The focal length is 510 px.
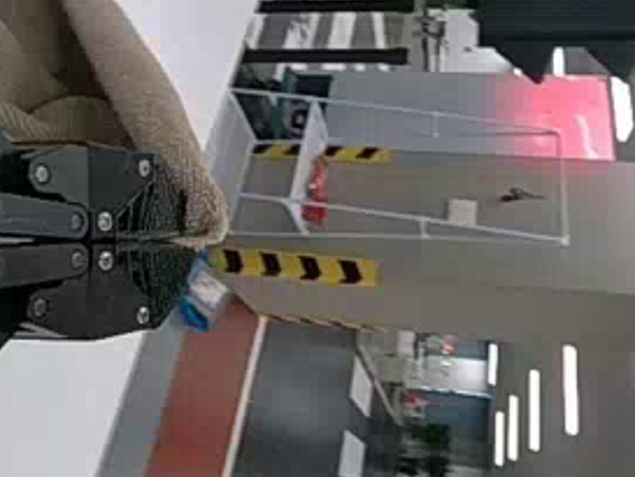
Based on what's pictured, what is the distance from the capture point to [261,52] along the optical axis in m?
2.299

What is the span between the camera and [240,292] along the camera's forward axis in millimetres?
2753

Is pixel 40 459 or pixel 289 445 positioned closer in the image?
pixel 40 459

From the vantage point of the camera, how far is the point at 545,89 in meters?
2.608

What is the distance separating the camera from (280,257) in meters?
2.376

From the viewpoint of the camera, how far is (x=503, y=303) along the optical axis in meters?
2.252

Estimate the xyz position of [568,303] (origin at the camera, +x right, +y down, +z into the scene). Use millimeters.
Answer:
(1108, 288, 2130)

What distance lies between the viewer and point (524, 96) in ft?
8.539

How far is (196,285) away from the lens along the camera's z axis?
7.186ft

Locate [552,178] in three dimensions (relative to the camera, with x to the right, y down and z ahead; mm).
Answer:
(1104, -284, 2277)

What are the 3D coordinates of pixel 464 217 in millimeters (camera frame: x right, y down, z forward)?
(676, -96, 2274)

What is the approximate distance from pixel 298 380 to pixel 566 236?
9.085 feet

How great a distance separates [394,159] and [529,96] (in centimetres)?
83.0

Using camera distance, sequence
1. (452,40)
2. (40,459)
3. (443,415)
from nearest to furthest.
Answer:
(40,459)
(452,40)
(443,415)

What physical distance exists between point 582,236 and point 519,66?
0.788 metres

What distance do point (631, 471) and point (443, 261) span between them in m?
3.133

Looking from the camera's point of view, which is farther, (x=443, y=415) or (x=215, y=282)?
(x=443, y=415)

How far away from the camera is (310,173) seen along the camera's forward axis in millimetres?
2265

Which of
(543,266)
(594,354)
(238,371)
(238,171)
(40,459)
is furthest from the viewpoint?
(594,354)

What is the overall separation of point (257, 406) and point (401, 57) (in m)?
2.262

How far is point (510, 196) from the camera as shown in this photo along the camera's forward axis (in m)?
2.249

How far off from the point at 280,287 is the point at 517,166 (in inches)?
51.37

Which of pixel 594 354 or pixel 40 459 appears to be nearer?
pixel 40 459
